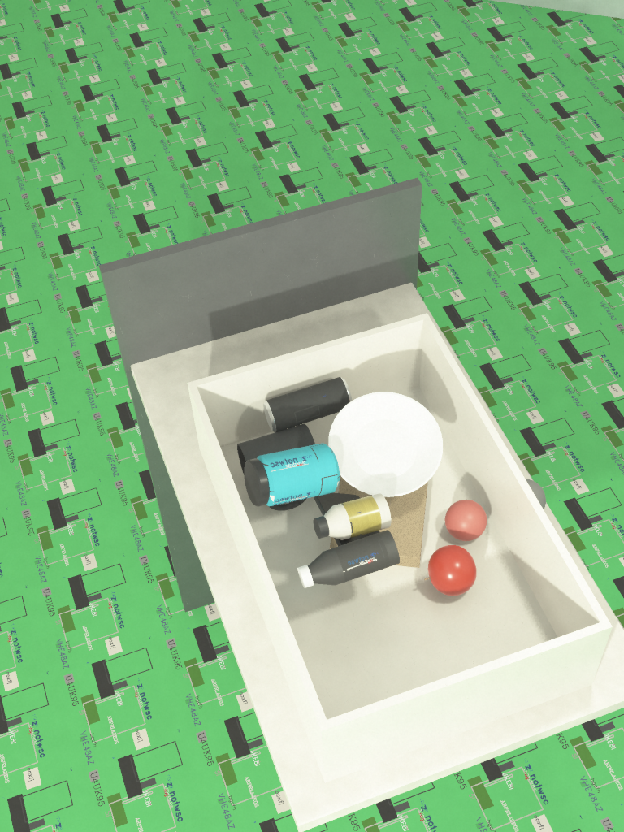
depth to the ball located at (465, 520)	1.72 m.
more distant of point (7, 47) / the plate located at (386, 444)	Point (7, 47).
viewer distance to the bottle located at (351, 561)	1.58 m.
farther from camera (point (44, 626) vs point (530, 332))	Point (530, 332).
